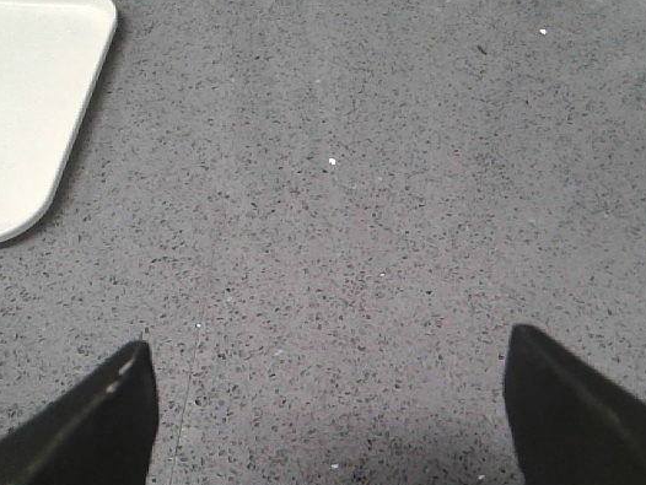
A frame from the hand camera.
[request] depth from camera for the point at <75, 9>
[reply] 17.5 in.
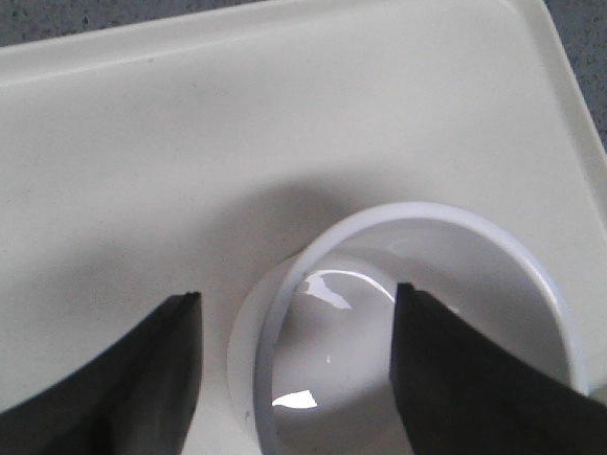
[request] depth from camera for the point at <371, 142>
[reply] 9.3 in.
